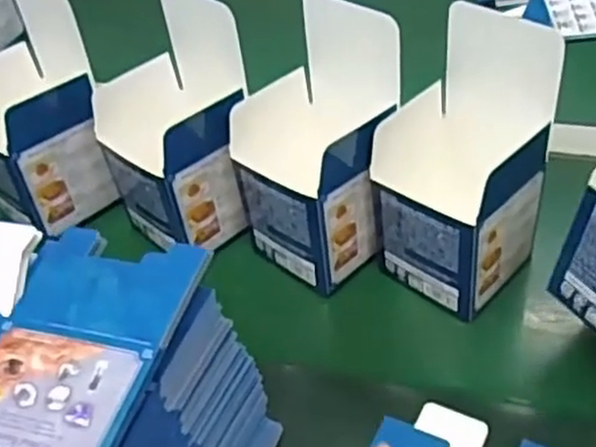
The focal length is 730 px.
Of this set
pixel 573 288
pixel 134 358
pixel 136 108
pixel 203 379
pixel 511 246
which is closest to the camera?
pixel 134 358

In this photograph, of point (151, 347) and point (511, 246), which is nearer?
point (151, 347)

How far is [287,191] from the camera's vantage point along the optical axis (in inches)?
19.07

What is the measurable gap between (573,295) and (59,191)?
38.5 centimetres

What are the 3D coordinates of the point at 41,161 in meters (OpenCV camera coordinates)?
(-0.191, -0.046, 0.552)

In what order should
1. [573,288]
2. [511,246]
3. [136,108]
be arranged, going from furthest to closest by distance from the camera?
[136,108] → [511,246] → [573,288]

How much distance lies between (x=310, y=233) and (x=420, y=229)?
0.242 feet

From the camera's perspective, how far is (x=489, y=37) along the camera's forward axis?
0.447 m

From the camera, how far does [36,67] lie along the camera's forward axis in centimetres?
60.0

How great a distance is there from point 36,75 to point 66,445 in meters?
0.392

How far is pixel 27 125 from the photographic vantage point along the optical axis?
21.27 inches

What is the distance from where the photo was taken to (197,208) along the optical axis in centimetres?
53.4

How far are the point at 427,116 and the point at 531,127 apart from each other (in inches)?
3.23

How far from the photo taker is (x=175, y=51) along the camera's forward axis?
549 millimetres

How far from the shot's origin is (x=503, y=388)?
0.555 meters

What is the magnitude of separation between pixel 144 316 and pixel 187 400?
0.061m

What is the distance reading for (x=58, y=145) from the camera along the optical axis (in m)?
0.557

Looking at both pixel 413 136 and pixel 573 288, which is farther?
pixel 413 136

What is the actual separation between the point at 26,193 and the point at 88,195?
5.2 cm

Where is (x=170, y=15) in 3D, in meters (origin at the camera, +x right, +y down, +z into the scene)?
(-0.092, -0.151, 0.529)

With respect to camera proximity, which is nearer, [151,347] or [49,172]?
[151,347]

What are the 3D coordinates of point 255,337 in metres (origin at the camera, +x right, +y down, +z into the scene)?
(-0.034, 0.089, 0.580)

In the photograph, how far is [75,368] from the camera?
31.8 centimetres
